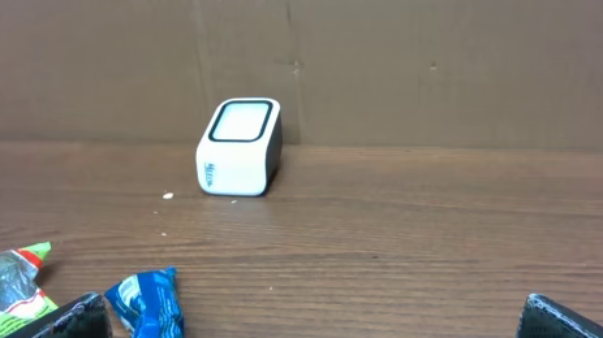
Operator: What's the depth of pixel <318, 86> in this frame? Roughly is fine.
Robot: Approx. 625 mm
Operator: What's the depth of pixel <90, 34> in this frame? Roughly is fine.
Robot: Approx. 676 mm
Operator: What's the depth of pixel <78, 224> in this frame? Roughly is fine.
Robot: Approx. 504 mm
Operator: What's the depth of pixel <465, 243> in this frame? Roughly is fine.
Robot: Approx. 411 mm
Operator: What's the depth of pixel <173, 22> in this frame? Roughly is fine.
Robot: Approx. 636 mm
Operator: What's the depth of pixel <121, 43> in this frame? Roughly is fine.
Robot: Approx. 671 mm
